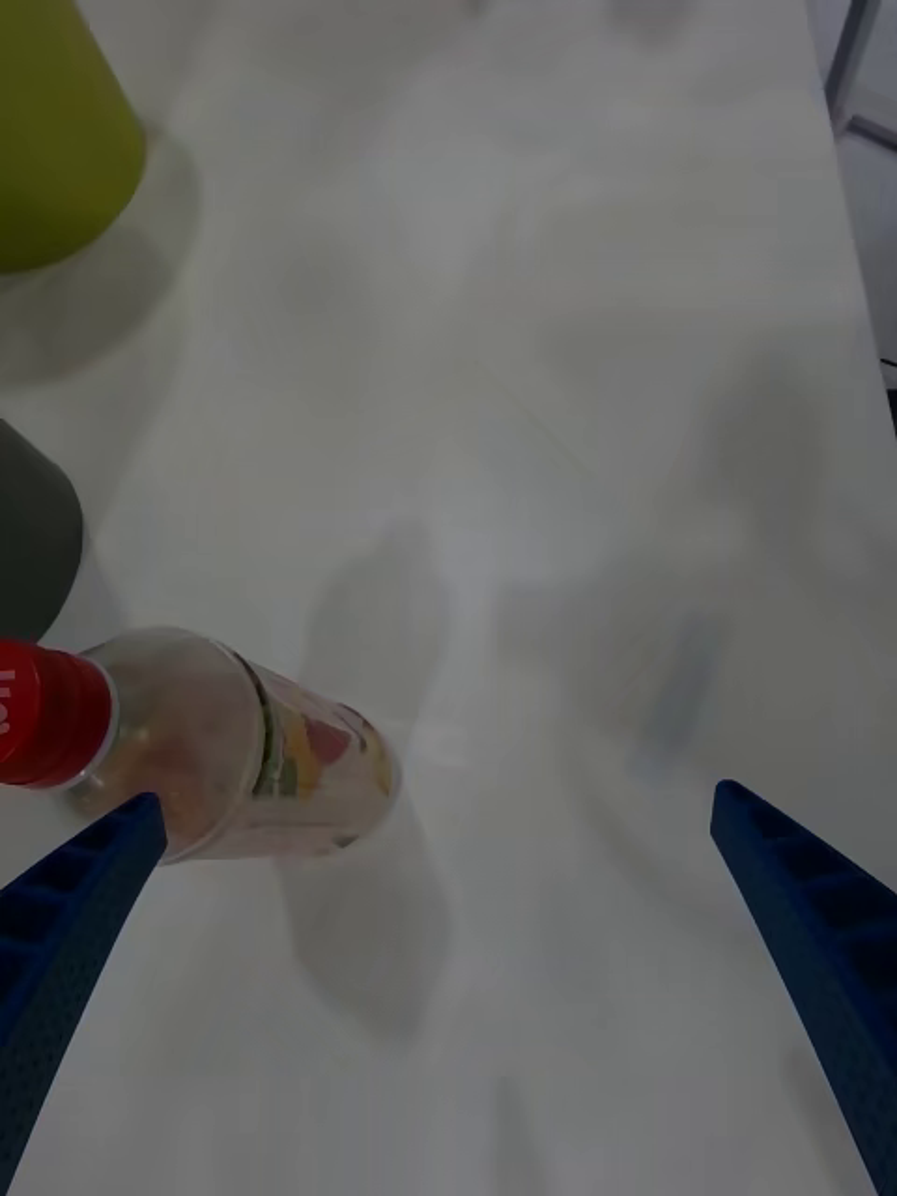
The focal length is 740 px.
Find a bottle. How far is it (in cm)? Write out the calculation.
Pixel: (242, 750)
Edges: (199, 636), (199, 858)
Size in pixels = 858 - 636 = 222 px
Actual size ≈ 6.2 cm
Distance = focal length * actual size / size in pixels = 740 * 6.2 / 222 = 20.7 cm
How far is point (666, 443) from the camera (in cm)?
35.9
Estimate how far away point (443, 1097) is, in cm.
30.0
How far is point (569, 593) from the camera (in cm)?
34.8
